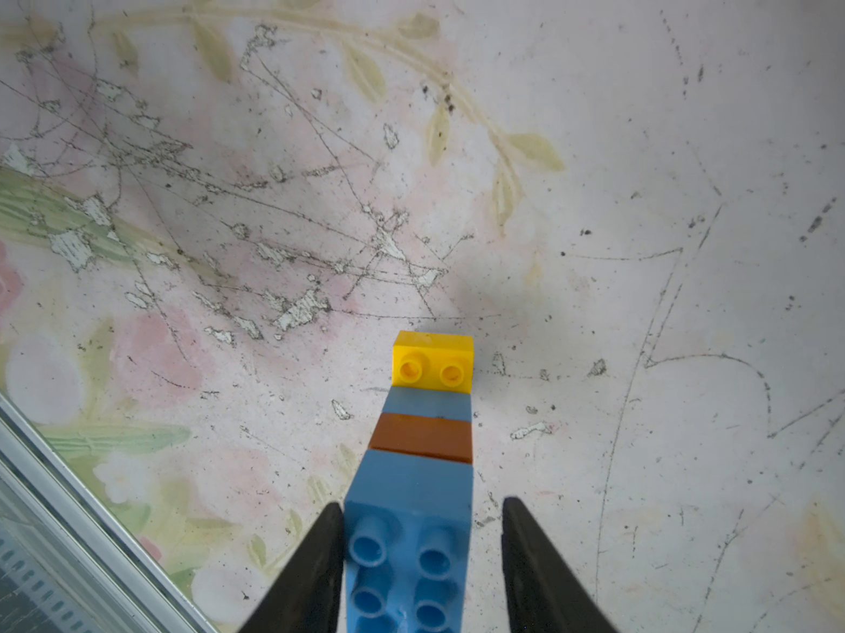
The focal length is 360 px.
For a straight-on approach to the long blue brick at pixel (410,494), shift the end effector 0 cm left and 1 cm up.
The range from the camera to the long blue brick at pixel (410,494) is 9 cm.
